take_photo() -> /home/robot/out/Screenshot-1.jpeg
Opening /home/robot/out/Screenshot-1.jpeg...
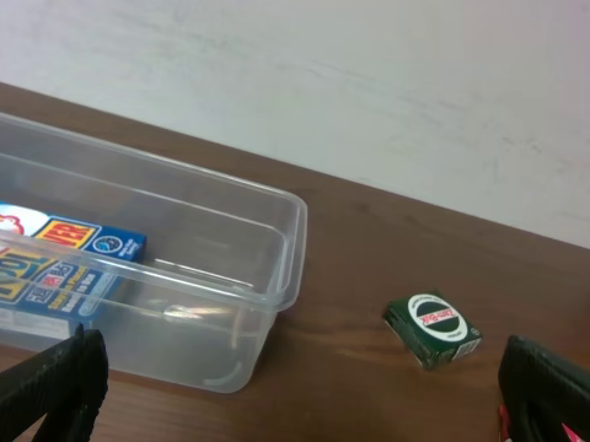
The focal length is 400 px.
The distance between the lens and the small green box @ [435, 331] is 34.0 cm.
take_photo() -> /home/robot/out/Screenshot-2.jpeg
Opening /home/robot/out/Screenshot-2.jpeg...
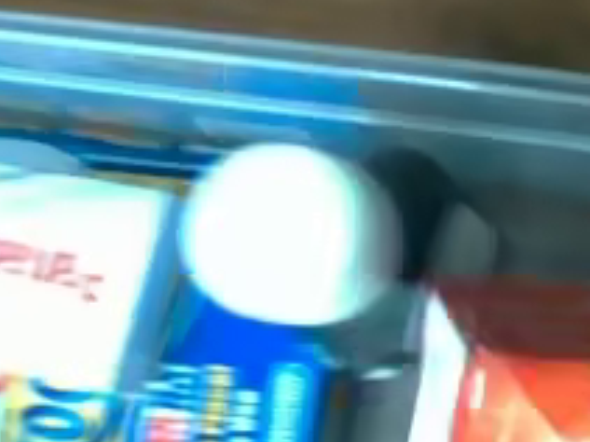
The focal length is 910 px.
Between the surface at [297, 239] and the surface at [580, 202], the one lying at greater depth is the surface at [580, 202].
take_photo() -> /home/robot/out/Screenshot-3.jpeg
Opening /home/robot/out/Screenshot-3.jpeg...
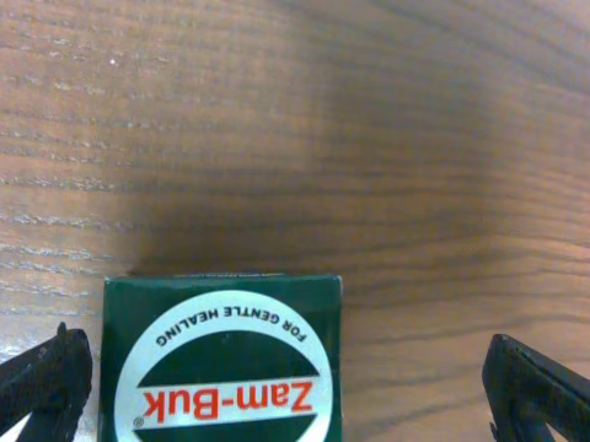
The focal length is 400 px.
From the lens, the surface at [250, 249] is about 13.5 cm away.
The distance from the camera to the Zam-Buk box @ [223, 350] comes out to 9.6 cm.
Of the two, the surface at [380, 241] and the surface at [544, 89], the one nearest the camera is the surface at [380, 241].
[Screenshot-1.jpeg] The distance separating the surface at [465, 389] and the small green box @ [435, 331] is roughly 5.2 cm.
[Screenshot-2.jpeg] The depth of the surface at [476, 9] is 26.6 cm.
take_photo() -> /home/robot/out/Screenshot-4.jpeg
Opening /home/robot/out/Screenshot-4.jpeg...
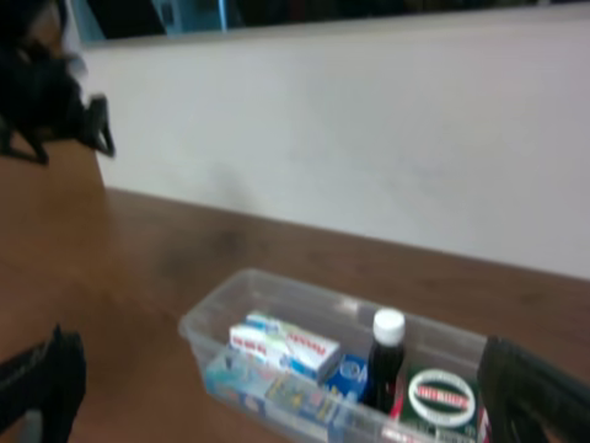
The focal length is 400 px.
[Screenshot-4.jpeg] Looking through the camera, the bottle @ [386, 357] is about 39.2 cm away.
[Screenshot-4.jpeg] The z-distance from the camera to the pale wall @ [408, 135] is 65.3 cm.
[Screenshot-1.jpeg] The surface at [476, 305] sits 43.4 cm from the camera.
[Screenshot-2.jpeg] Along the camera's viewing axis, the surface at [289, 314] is 15.5 cm out.
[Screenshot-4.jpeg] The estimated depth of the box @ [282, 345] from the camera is 44.3 cm.
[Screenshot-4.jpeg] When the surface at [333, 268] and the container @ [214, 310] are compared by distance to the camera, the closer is the container @ [214, 310].
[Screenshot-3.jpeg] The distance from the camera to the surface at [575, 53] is 18.2 cm.
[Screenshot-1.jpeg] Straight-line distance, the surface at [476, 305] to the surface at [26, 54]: 68.7 cm.
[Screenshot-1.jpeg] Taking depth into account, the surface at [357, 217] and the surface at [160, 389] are 34.1 cm apart.
